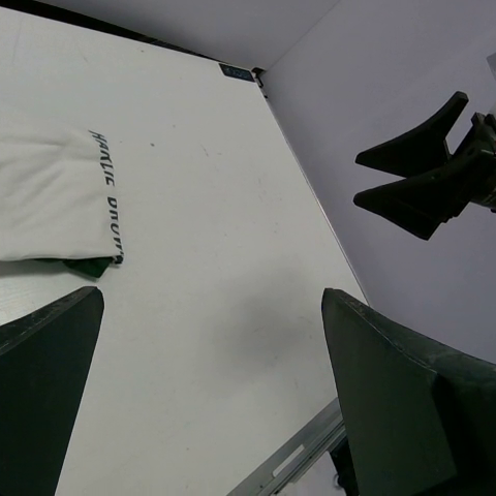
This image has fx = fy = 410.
side shift to align with the cloth at pixel 3,183: 8.7 inches left
the cloth at pixel 3,183 offset from the fingertips along pointing direction: 9.1 inches
